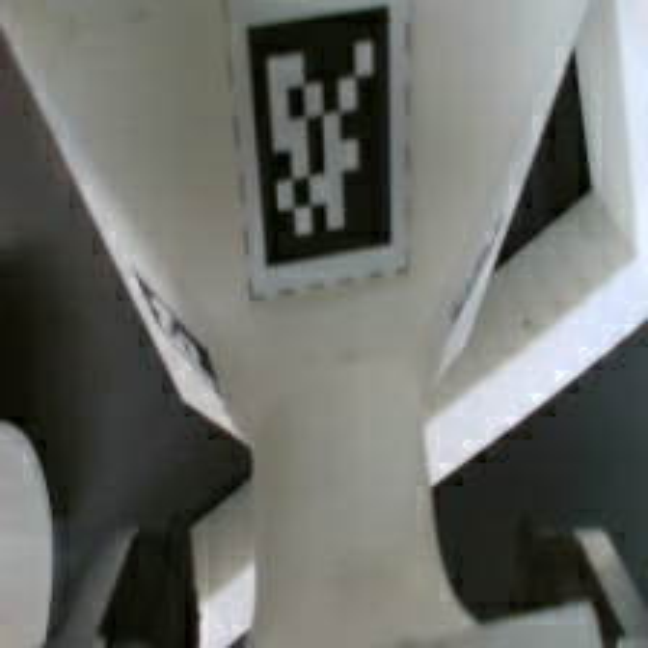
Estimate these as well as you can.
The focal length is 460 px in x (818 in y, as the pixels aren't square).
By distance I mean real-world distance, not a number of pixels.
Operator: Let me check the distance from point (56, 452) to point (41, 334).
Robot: 3.7 centimetres
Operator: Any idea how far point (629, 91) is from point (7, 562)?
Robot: 27.9 centimetres
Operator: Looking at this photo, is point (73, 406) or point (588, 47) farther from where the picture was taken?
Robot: Point (73, 406)
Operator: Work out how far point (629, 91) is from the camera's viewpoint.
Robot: 14.3 centimetres
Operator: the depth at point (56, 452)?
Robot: 20.7 centimetres
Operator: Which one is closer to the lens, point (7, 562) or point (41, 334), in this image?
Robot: Point (41, 334)
